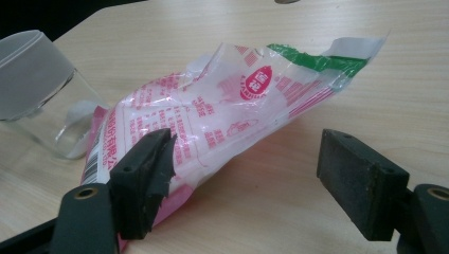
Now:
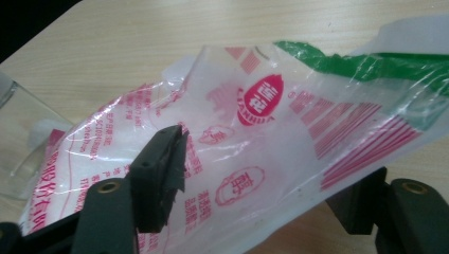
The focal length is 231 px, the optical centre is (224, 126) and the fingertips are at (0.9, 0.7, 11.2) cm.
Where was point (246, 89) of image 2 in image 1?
[247, 76]
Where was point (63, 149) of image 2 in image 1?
[118, 111]
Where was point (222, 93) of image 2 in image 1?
[230, 79]
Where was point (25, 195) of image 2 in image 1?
[73, 154]
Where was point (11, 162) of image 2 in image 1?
[52, 133]
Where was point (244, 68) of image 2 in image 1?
[246, 62]
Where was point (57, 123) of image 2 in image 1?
[95, 103]
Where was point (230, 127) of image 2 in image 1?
[235, 100]
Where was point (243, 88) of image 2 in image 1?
[245, 75]
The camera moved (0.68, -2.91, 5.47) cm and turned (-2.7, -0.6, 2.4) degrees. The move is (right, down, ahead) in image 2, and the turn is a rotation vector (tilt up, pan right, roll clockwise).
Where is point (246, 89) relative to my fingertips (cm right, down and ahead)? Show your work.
Same point in image 1: (247, 76)
Lens distortion: small
Corrected for the turn = (247, 76) rotated by (2.7, 0.6, -2.4) degrees = (247, 63)
Shift in y = 63 - 89 = -26 px
Pixels from centre = 63 - 126 = -63 px
Depth = (focal length * move down - pixels from centre * move ahead) / shift = (231 * (-2.91) - (-63) * 5.47) / (-26) = (-672.21 - (-344.61)) / (-26) = -327.6 / (-26) = 12.6 cm
Right of the camera = (x - centre x) * depth / focal length = (246 - 224) * 12.6 / 231 = 1.2 cm
Down from the camera = (y - centre y) * depth / focal length = (89 - 126) * 12.6 / 231 = -2.0 cm
From the fingertips = (right, down, depth) - fingertips = (1.2, -2.0, 12.6) - (0.9, 0.7, 11.2) = (0.3, -2.7, 1.4) cm
If I closed now, would that point be between the fingertips? no
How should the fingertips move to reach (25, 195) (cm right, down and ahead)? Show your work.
Same point in image 1: (73, 154)
Lens distortion: small
Corrected for the turn = (73, 154) rotated by (2.7, 0.6, -2.4) degrees = (78, 149)
Shift in x = 78 - 25 = 53 px
Pixels from centre = 78 - 224 = -146 px
Depth = (focal length * move right - pixels from centre * move ahead) / shift = (231 * 0.68 - (-146) * 5.47) / 53 = (157.08 - (-798.62)) / 53 = 955.7 / 53 = 18.0 cm
Right of the camera = (x - centre x) * depth / focal length = (25 - 224) * 18.0 / 231 = -15.5 cm
Down from the camera = (y - centre y) * depth / focal length = (195 - 126) * 18.0 / 231 = 5.4 cm
From the fingertips = (right, down, depth) - fingertips = (-15.5, 5.4, 18.0) - (0.9, 0.7, 11.2) = (-16.4, 4.7, 6.8) cm
If I closed now, would that point be between the fingertips? no
